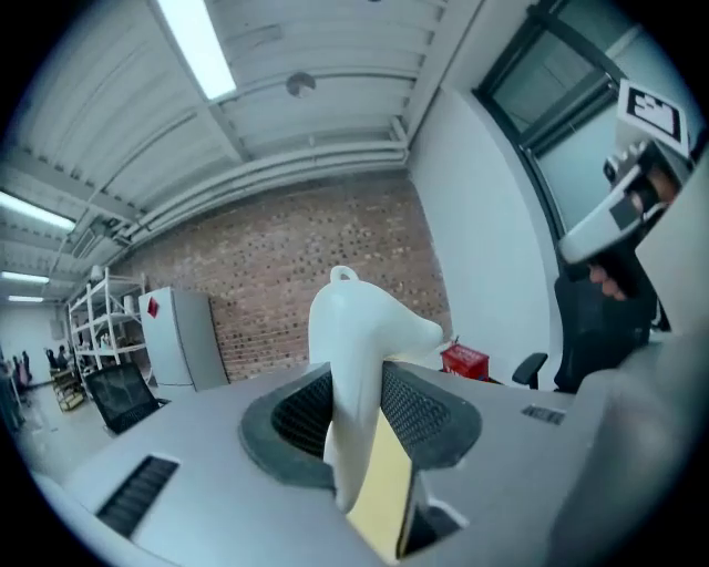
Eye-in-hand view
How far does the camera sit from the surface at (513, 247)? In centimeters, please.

~86cm

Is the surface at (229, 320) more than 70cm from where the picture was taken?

yes

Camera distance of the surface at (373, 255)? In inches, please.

~67in

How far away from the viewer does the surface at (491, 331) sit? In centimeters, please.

~117cm

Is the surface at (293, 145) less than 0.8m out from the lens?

no

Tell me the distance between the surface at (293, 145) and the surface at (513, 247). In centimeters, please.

~222cm

